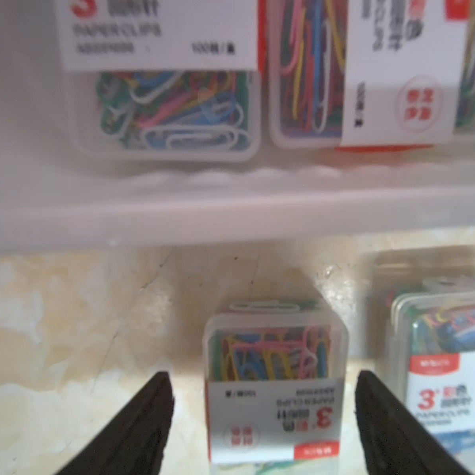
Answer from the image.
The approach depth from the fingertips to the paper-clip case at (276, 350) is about 0.5cm.
